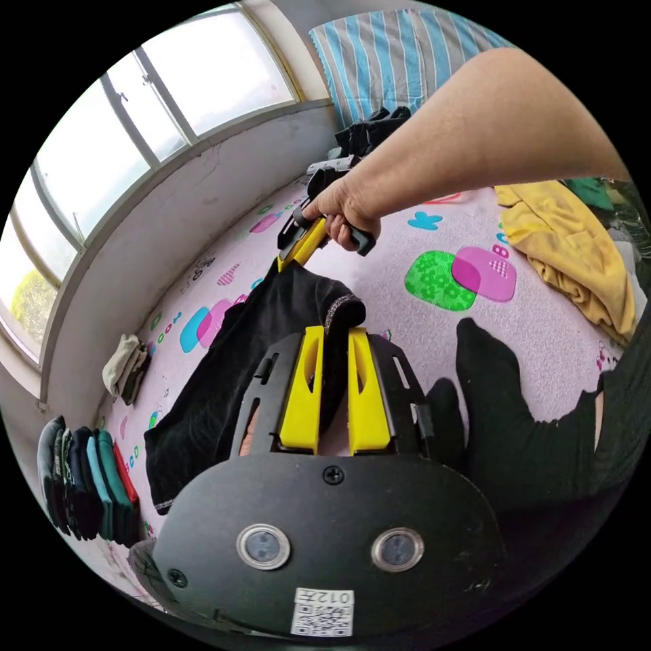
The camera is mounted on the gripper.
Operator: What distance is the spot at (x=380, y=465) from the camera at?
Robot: Roughly 4.9 cm.
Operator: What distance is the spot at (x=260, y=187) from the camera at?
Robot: Roughly 91.3 cm.
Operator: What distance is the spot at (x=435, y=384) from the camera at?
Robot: Roughly 24.5 cm.
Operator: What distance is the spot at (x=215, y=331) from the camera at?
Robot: Roughly 48.0 cm.
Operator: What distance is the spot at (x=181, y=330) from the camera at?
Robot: Roughly 56.4 cm.
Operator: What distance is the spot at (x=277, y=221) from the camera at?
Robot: Roughly 71.7 cm.
